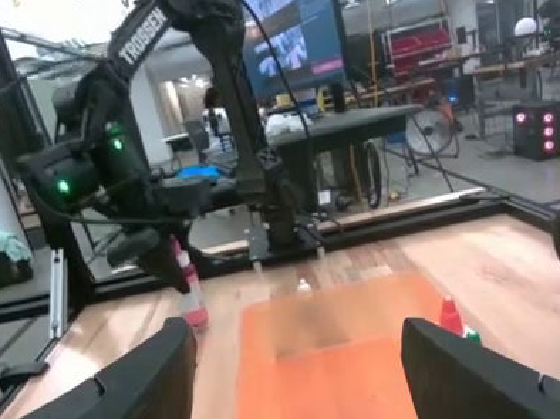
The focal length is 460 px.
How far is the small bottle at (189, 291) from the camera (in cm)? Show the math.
Real size ≈ 12.2 cm
Edges: (176, 241), (199, 330)
Apparent size = √((199 - 176)² + (330 - 241)²) = 92 px
Depth = focal length × real size / apparent size = 460 × 12.2 / 92 = 61.0 cm
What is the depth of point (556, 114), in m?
3.829
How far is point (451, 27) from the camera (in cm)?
441.0
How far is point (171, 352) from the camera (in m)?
0.085
